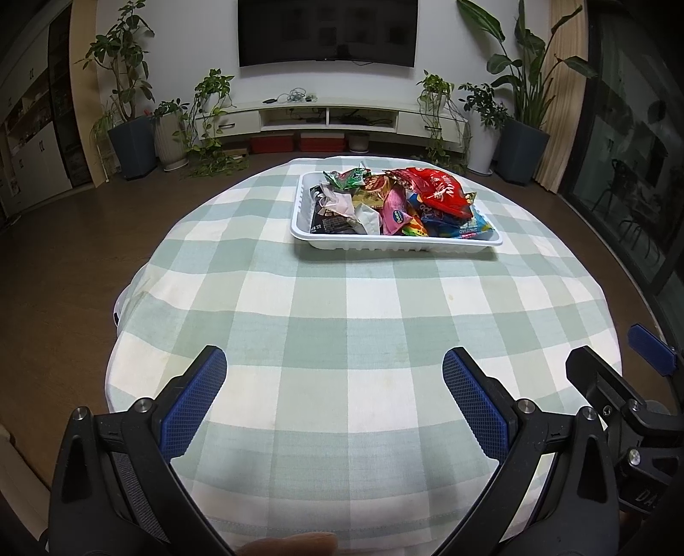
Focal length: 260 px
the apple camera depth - No apple in this image
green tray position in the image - Green tray not found
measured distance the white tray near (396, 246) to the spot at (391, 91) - 1.999 m
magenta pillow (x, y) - Not visible
